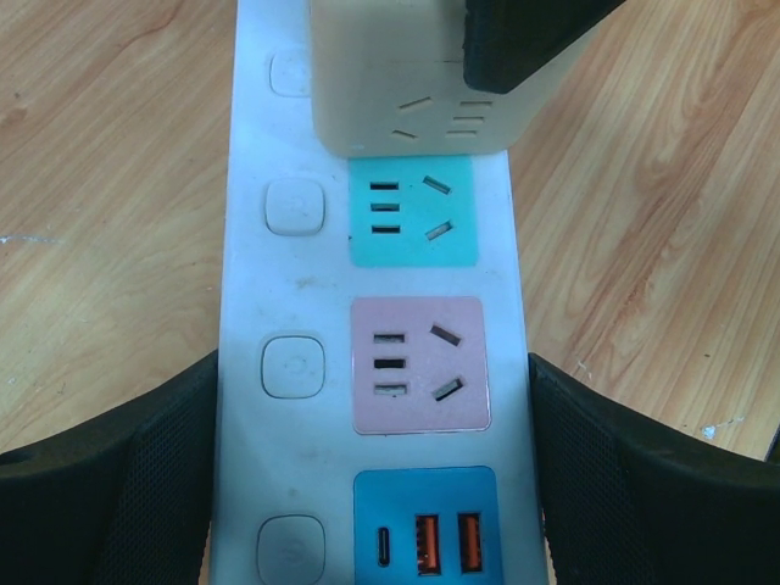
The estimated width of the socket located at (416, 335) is 3.3 centimeters.
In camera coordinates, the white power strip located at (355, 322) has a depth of 13.2 centimeters.
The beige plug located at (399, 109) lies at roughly 12.0 centimeters from the camera.
